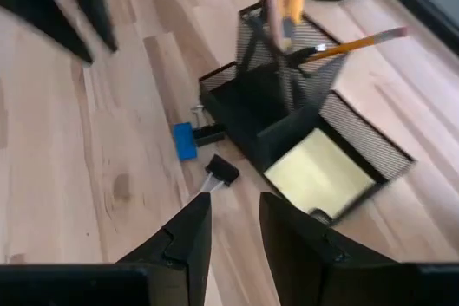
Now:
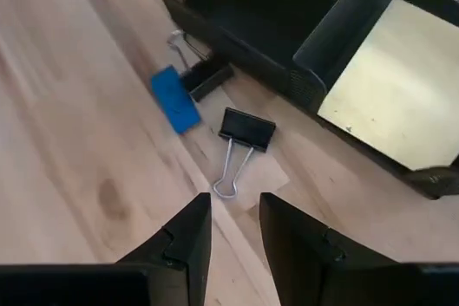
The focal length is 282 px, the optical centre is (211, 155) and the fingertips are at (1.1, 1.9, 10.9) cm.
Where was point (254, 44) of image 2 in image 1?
[240, 127]
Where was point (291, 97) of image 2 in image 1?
[252, 161]
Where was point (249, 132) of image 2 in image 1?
[224, 171]
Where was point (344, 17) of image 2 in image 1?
[289, 126]
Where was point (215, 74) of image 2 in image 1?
[213, 135]
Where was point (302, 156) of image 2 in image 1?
[249, 195]
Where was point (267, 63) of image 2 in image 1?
[244, 136]
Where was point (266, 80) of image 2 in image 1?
[241, 146]
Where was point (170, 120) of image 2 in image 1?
[178, 151]
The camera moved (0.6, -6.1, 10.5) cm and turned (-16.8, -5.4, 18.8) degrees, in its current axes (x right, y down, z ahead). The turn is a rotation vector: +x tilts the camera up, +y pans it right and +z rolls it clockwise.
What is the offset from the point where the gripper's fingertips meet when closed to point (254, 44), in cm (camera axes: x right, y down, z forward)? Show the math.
In image 1: (240, 127)
Lens distortion: small
Without the rotation = (240, 127) rotated by (16.8, 5.4, -18.8) degrees = (244, 25)
Disparity in y = 25 - 44 = -19 px
Pixels from centre = 25 - 155 = -130 px
Depth = (focal length * move down - pixels from centre * move ahead) / disparity = (282 * (-6.1) - (-130) * 10.5) / (-19) = (-1720.2 - (-1365)) / (-19) = -355.2 / (-19) = 18.7 cm
Right of the camera = (x - centre x) * depth / focal length = (254 - 211) * 18.7 / 282 = 2.9 cm
Down from the camera = (y - centre y) * depth / focal length = (44 - 155) * 18.7 / 282 = -7.4 cm
Offset = (right, down, depth) - fingertips = (2.9, -7.4, 18.7) - (1.1, 1.9, 10.9) = (1.8, -9.3, 7.8) cm
Is that point where the fingertips would close? no
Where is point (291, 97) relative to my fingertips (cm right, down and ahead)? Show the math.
In image 1: (252, 161)
Lens distortion: small
Without the rotation = (252, 161) rotated by (16.8, 5.4, -18.8) degrees = (267, 58)
Disparity in y = 58 - 97 = -39 px
Pixels from centre = 58 - 155 = -97 px
Depth = (focal length * move down - pixels from centre * move ahead) / disparity = (282 * (-6.1) - (-97) * 10.5) / (-39) = (-1720.2 - (-1018.5)) / (-39) = -701.7 / (-39) = 18.0 cm
Right of the camera = (x - centre x) * depth / focal length = (291 - 211) * 18.0 / 282 = 5.1 cm
Down from the camera = (y - centre y) * depth / focal length = (97 - 155) * 18.0 / 282 = -3.7 cm
Offset = (right, down, depth) - fingertips = (5.1, -3.7, 18.0) - (1.1, 1.9, 10.9) = (4.0, -5.6, 7.1) cm
Is that point where the fingertips would close? no
